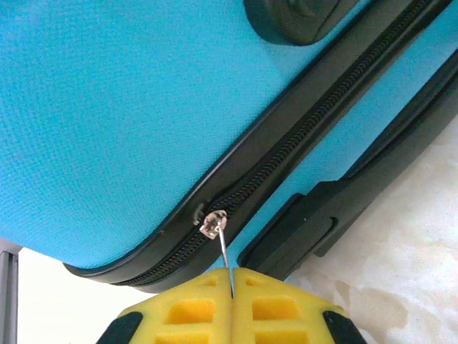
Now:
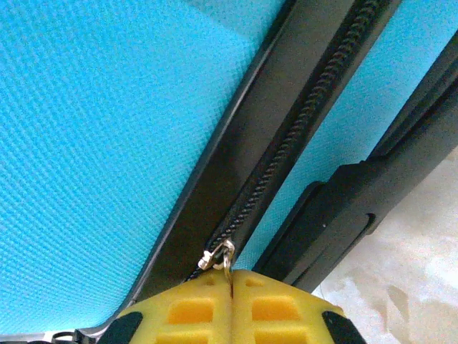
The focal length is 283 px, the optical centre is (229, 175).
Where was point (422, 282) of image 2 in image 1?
[360, 275]
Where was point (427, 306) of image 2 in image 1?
[363, 292]
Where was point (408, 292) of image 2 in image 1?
[350, 284]
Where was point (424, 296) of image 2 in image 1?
[362, 285]
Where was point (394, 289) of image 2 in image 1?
[340, 283]
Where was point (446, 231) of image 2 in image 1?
[377, 238]
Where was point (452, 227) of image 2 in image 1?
[381, 235]
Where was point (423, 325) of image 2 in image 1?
[360, 307]
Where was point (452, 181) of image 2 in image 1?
[382, 205]
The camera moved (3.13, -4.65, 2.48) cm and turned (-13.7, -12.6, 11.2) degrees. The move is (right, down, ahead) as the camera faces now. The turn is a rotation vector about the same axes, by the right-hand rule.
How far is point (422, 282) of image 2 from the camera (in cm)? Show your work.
In image 1: (360, 275)
Lens distortion: small
Without the rotation = (360, 275) rotated by (13.7, 12.6, -11.2) degrees = (450, 177)
Parallax in y = 177 - 282 = -105 px
Pixels from centre = 177 - 175 = 2 px
Depth = (focal length * move down - pixels from centre * move ahead) / parallax = (283 * (-4.65) - 2 * 2.48) / (-105) = (-1315.95 - 4.96) / (-105) = -1320.91 / (-105) = 12.6 cm
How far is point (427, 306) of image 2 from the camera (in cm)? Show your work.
In image 1: (363, 292)
Lens distortion: small
Without the rotation = (363, 292) rotated by (13.7, 12.6, -11.2) degrees = (454, 194)
Parallax in y = 194 - 306 = -112 px
Pixels from centre = 194 - 175 = 19 px
Depth = (focal length * move down - pixels from centre * move ahead) / parallax = (283 * (-4.65) - 19 * 2.48) / (-112) = (-1315.95 - 47.12) / (-112) = -1363.07 / (-112) = 12.2 cm
